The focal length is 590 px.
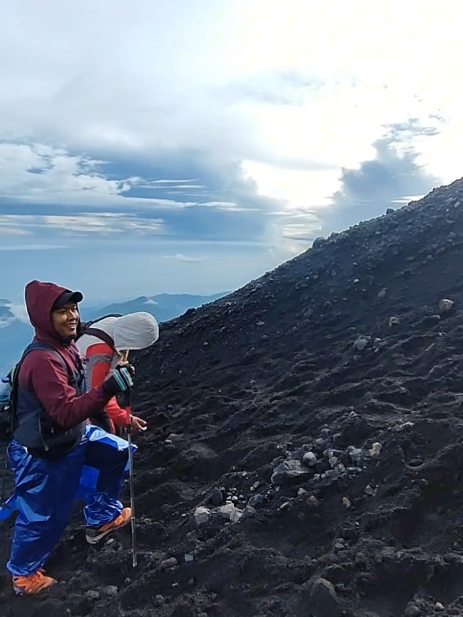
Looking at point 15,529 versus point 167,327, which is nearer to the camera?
point 15,529

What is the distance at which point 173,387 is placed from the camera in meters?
9.15

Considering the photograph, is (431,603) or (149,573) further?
(149,573)

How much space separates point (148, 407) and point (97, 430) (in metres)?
3.68

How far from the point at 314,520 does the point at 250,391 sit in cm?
345

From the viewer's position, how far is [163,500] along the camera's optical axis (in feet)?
17.9

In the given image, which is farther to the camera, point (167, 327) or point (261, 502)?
point (167, 327)

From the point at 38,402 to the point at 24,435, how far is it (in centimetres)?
25

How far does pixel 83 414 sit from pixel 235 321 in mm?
6980

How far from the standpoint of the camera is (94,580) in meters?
4.43

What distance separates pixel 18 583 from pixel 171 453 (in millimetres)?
2318

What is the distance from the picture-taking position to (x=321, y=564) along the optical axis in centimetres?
381

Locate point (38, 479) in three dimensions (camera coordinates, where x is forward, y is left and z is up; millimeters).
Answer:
(4316, 1413, -1253)

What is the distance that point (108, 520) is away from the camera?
16.6ft

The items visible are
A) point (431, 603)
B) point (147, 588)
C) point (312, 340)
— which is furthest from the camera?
point (312, 340)

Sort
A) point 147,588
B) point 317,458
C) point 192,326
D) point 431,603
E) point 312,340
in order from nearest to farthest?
point 431,603, point 147,588, point 317,458, point 312,340, point 192,326

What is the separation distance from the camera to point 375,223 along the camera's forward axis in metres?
12.7

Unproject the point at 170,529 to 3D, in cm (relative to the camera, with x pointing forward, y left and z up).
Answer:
(487, 50, -182)

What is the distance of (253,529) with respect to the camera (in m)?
4.38

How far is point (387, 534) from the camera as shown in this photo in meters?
3.92

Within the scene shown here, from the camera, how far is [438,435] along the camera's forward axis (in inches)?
190

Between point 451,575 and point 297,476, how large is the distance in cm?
153

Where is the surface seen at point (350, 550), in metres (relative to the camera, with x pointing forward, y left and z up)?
(3.81, -0.77, -1.56)
